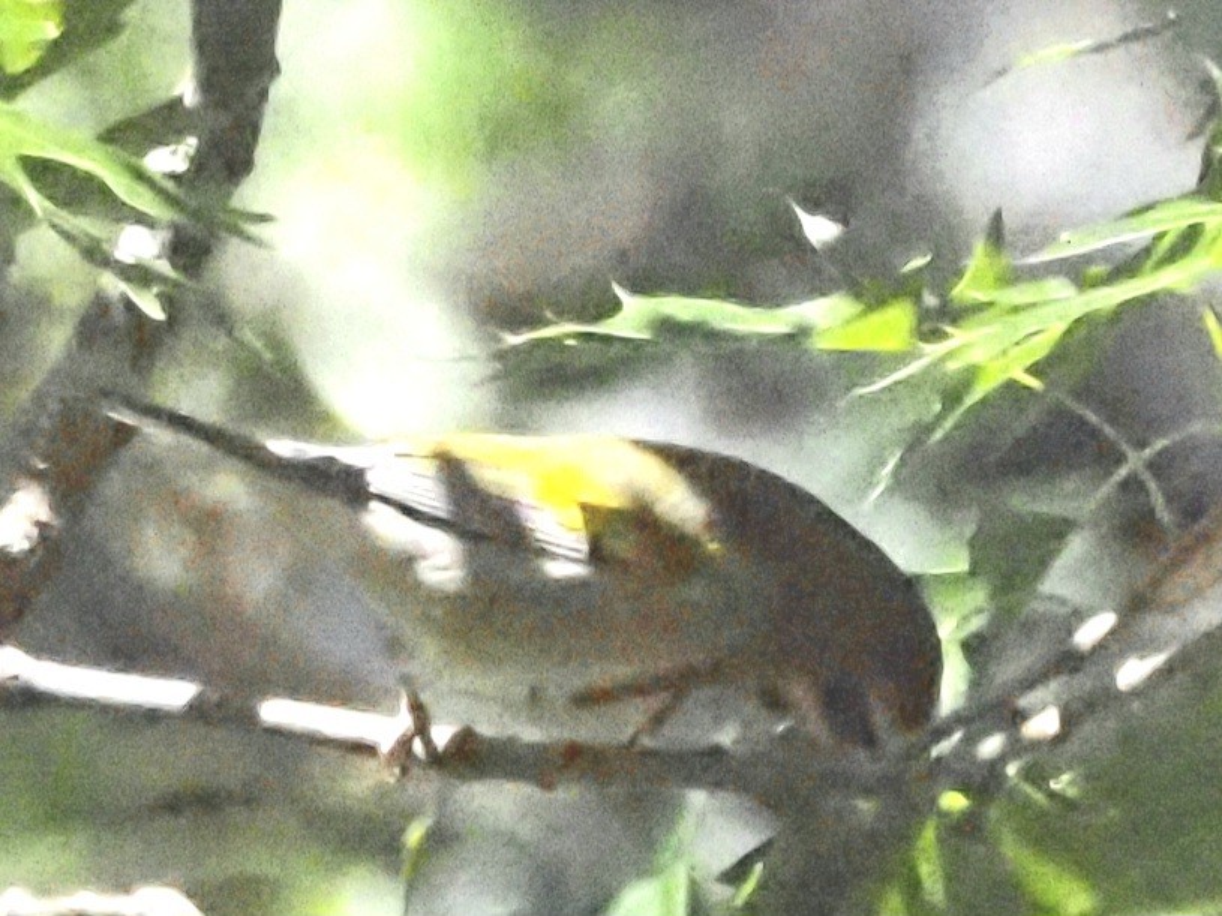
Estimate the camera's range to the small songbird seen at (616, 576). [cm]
Approximately 26.8 centimeters.

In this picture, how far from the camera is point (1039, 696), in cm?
Around 26.8 centimeters.

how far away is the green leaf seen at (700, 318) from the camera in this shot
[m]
Somewhere near 0.255 meters.

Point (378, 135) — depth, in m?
That's 0.248 meters.

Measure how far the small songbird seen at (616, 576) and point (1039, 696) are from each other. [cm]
That's roughly 5.8 centimeters.

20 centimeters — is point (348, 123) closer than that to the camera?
nope

